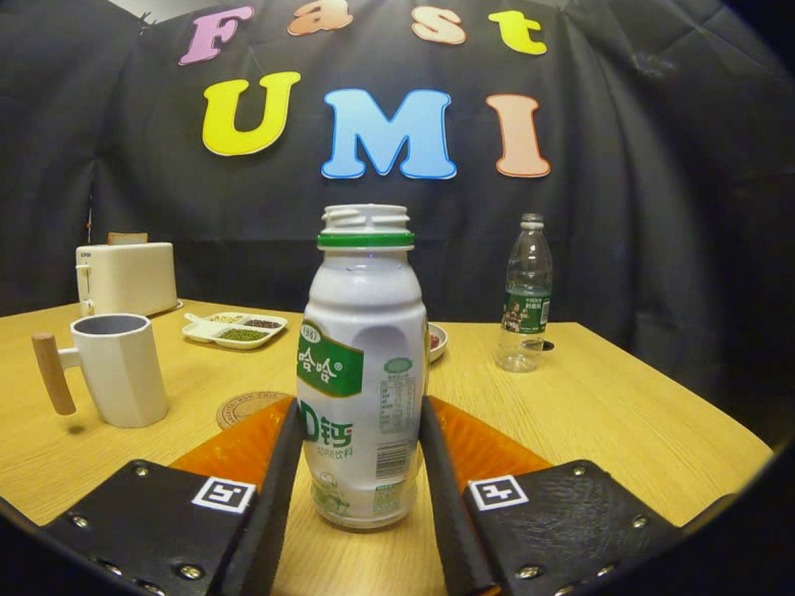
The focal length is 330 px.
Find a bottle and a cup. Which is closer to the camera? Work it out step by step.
Bottle: at (363, 335), depth ≈ 10.8 cm
Cup: at (114, 353), depth ≈ 19.9 cm
Depths: 10.8 < 19.9
Closer: bottle
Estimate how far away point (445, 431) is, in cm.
10.9
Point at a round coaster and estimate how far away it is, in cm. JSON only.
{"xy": [246, 403], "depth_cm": 29.3}
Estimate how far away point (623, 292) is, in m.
0.687
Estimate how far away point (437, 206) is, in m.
0.858
